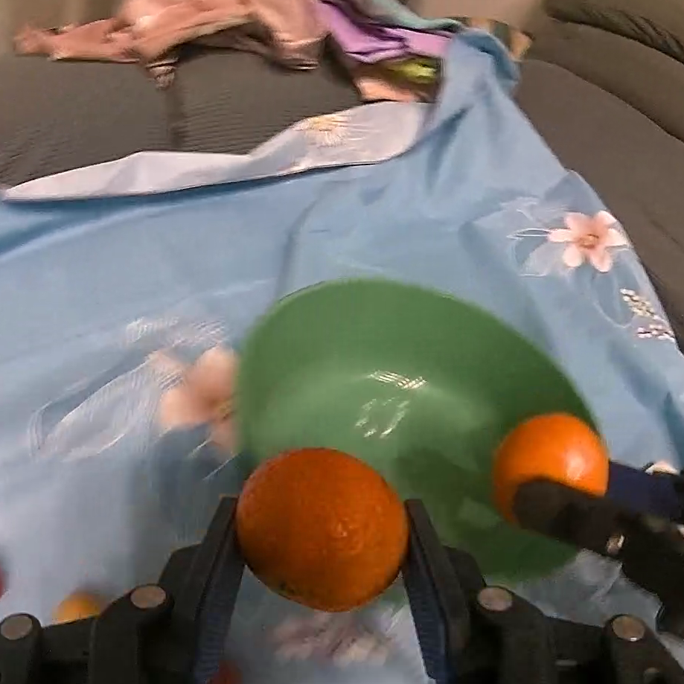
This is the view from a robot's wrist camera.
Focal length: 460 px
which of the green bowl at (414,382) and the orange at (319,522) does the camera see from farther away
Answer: The green bowl
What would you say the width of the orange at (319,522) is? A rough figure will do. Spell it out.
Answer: Four centimetres
